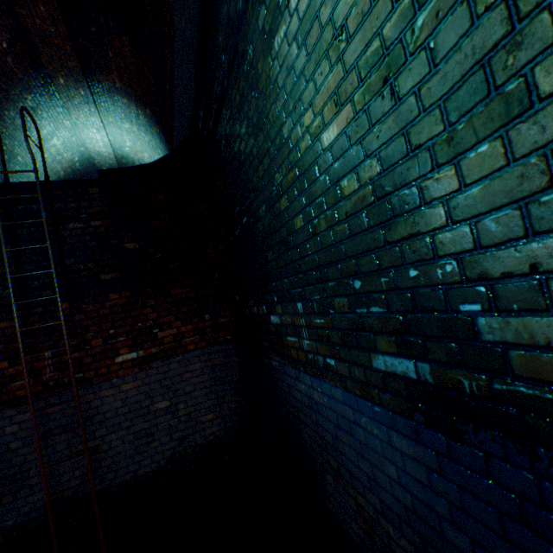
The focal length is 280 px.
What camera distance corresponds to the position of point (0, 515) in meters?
3.12

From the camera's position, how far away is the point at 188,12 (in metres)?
3.42

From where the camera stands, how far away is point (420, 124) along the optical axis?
0.91m

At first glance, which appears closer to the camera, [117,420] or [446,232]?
[446,232]

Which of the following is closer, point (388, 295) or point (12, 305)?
point (388, 295)

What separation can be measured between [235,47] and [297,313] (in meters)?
2.16

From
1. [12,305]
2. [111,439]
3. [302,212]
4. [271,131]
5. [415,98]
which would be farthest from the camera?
[111,439]

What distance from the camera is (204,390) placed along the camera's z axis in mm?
3994

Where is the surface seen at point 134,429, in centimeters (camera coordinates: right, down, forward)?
(-188, 203, 366)

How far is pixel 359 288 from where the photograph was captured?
1350mm

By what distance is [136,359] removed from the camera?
377 cm

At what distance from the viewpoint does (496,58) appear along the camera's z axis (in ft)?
2.21

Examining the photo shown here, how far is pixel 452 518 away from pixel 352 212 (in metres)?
1.31

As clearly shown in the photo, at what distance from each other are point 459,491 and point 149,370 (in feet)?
12.2

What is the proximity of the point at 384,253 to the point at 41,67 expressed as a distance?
405 inches

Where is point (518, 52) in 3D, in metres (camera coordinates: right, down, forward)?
(0.55, -0.51, 0.63)

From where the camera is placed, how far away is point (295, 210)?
1806 mm

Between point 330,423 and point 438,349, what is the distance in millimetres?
1201

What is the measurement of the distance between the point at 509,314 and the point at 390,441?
36.0 inches

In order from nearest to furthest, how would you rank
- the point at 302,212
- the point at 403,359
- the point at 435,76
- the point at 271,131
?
the point at 435,76 → the point at 403,359 → the point at 302,212 → the point at 271,131

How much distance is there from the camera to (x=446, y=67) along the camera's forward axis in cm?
80

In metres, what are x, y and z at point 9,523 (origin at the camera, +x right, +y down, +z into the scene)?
(-3.04, 2.80, 3.14)

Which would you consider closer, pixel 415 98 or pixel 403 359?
pixel 415 98
